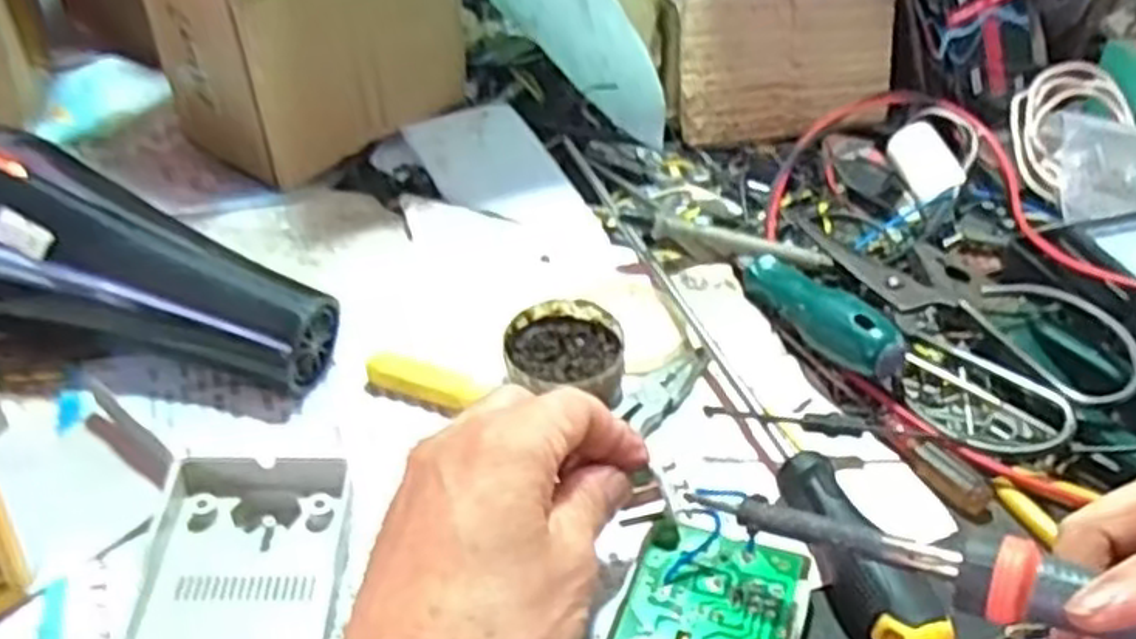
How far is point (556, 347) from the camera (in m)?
0.43
